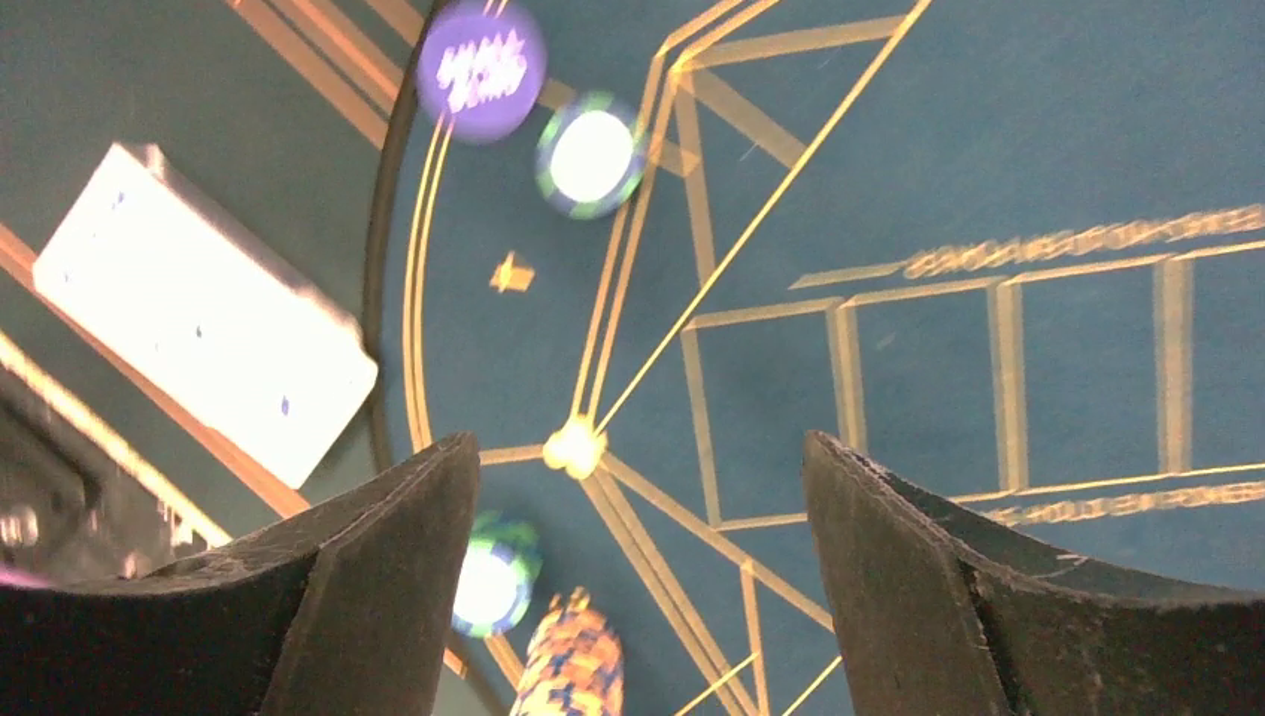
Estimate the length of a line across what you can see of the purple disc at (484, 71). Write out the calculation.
Physical size ≈ 5.0 cm
Edge pixels: (416, 71), (545, 71)
Apparent size = 545 - 416 = 129 px
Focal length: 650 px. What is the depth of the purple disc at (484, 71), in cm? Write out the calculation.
Depth = focal length × physical size / apparent size = 650 × 5.0 / 129 = 25.2 cm
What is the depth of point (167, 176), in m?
0.27
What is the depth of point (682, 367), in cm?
26.8
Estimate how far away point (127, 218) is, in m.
0.26
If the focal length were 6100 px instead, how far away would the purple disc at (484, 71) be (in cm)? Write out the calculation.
Depth = focal length × physical size / apparent size = 6100 × 5.0 / 129 = 236.4 cm
